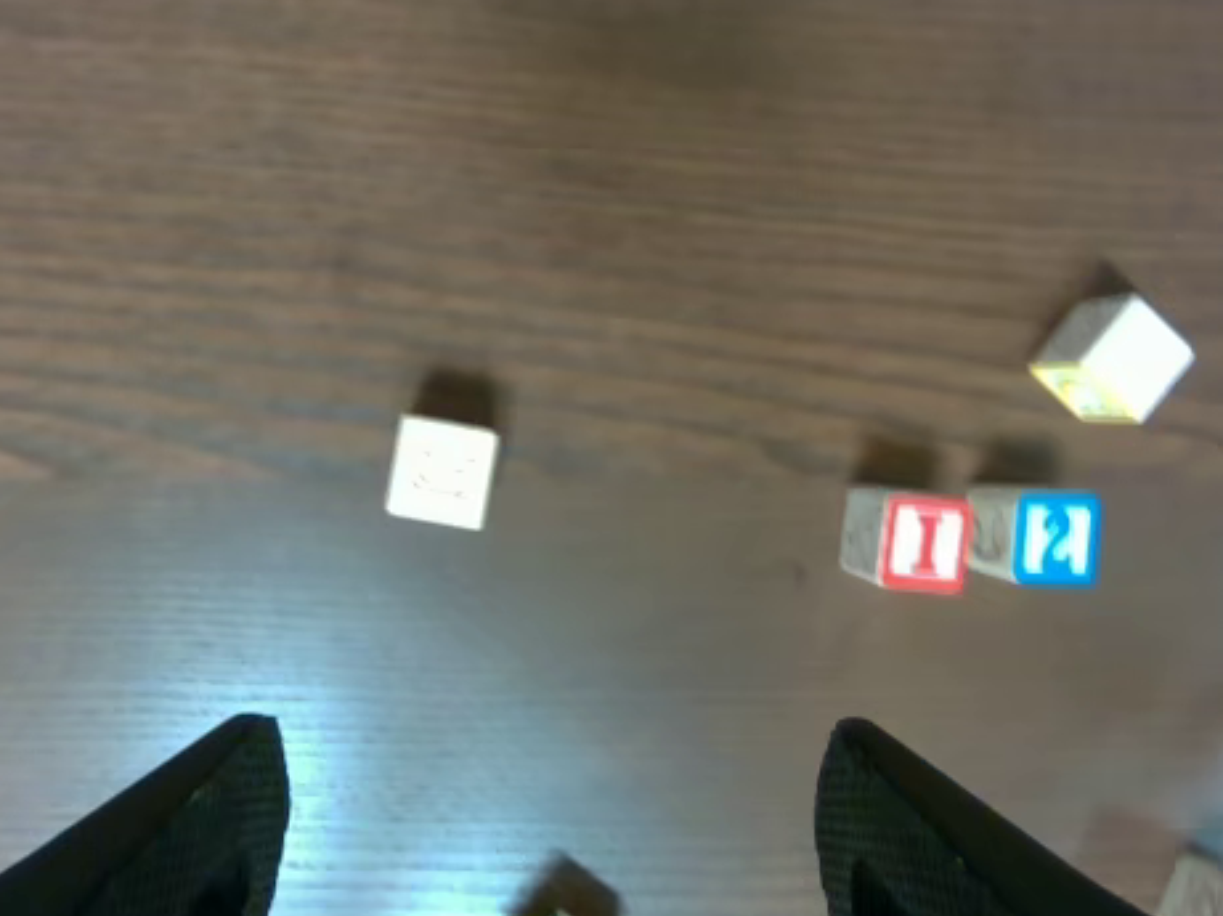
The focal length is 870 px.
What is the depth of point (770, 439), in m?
0.304
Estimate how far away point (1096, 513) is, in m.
0.283
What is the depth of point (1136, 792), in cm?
32.8
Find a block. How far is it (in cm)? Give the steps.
Pixel: (1112, 362)
Edge pixels: (1068, 316), (1156, 404)
Size in pixels = √((1156 − 1068)² + (404 − 316)²) = 124 px
Actual size ≈ 4.1 cm
Depth = focal length × actual size / size in pixels = 870 × 4.1 / 124 = 28.8 cm
